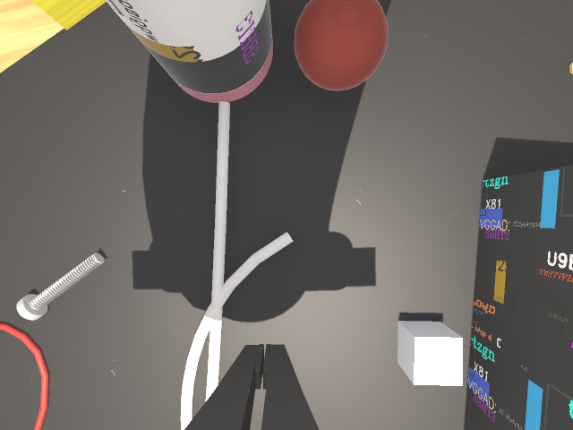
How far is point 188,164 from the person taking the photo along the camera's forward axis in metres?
0.199

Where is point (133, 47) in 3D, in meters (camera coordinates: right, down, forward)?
(-0.095, -0.105, 0.199)

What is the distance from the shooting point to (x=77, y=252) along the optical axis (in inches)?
7.86

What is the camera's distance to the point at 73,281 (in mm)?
190

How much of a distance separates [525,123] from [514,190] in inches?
2.33

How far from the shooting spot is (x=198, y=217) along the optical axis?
0.199 meters

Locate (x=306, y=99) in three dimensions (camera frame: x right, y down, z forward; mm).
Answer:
(13, -72, 198)

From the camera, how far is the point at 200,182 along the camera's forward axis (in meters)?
0.199

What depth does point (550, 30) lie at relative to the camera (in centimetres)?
19.7

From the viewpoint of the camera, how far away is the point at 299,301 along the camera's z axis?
0.199 metres

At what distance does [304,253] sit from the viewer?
0.199 m

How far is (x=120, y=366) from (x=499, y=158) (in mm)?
270

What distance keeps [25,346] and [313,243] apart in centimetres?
19.2

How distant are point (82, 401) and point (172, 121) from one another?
18.4 centimetres
